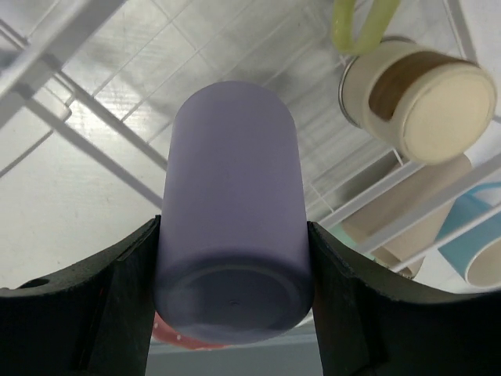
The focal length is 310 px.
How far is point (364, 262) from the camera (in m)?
0.09
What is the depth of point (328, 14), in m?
0.26
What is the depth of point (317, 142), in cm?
32.9
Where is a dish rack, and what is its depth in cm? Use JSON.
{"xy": [102, 55], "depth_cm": 25.6}
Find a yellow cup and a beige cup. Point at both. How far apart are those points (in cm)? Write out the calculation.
Yellow cup: at (373, 27), depth ≈ 16.9 cm
Beige cup: at (425, 101), depth ≈ 18.0 cm
Difference across the image ≈ 5.2 cm
Depth difference = 18.0 - 16.9 = 1.1 cm
Total distance = √(difference across the image² + depth difference²) = √(5.2² + 1.1²) = 5.3 cm
